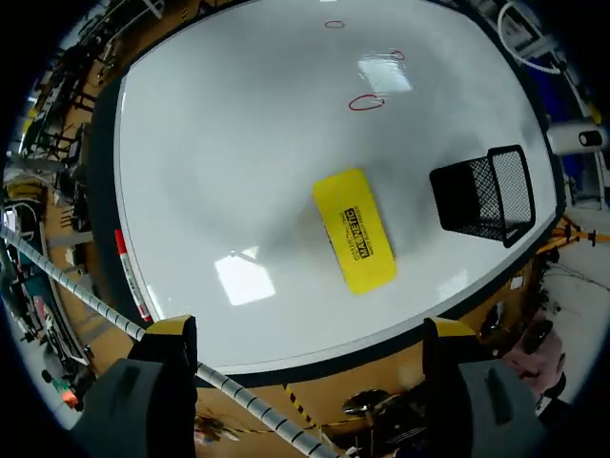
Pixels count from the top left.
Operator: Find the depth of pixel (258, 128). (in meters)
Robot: 0.187 m
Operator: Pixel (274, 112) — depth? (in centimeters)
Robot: 18.6 cm
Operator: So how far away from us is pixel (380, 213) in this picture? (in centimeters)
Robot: 19.7 cm
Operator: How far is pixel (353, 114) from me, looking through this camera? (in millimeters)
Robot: 187 mm
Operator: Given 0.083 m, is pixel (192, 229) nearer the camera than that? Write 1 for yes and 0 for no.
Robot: 0
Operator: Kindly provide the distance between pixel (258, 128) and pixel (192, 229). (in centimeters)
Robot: 13.2 cm
